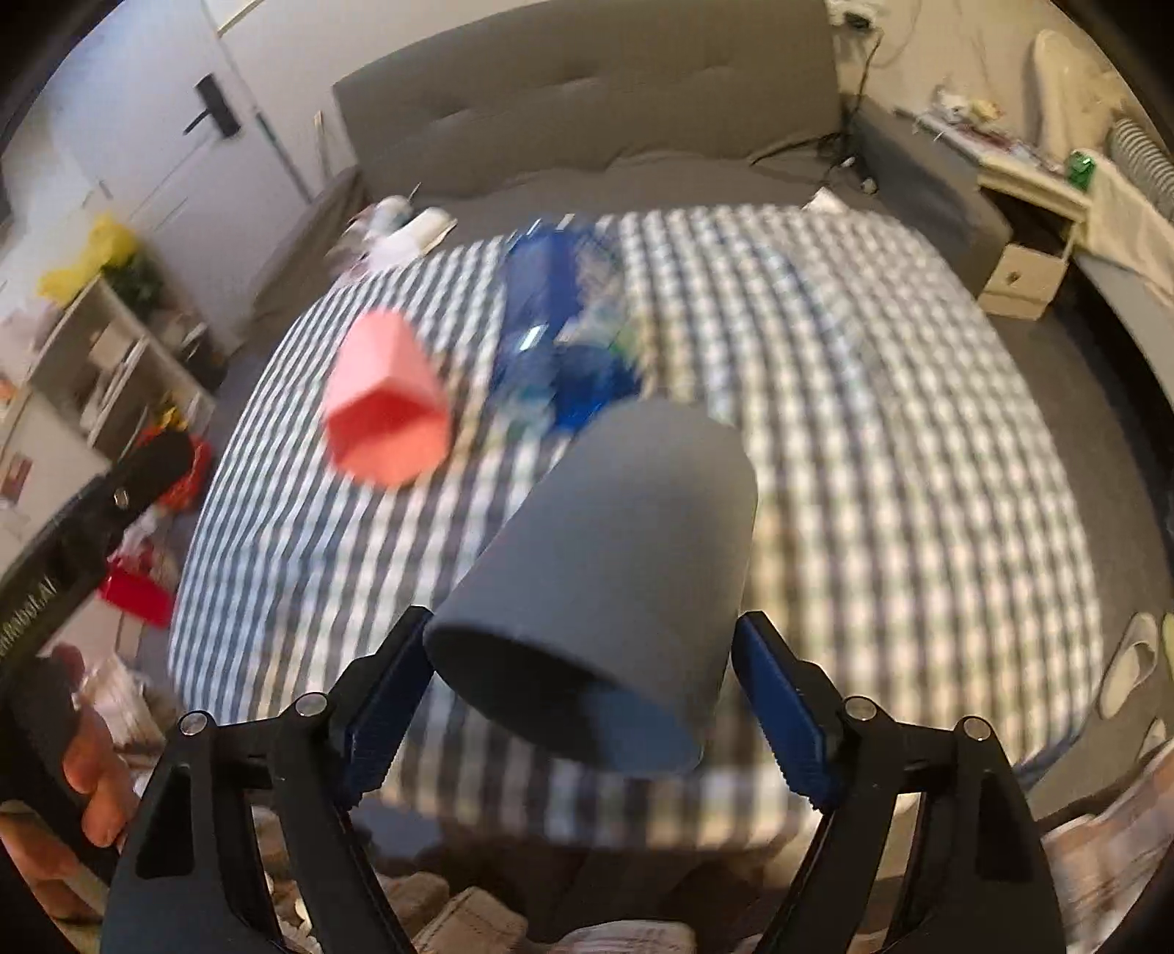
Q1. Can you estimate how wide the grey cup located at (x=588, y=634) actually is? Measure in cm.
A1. That'd be about 6.1 cm.

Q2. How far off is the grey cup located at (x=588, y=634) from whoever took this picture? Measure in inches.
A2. It's about 3.0 in away.

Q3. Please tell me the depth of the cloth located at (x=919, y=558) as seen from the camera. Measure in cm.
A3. 15.2 cm from the camera.

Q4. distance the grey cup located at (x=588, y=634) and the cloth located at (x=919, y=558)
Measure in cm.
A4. It's about 15.8 cm.

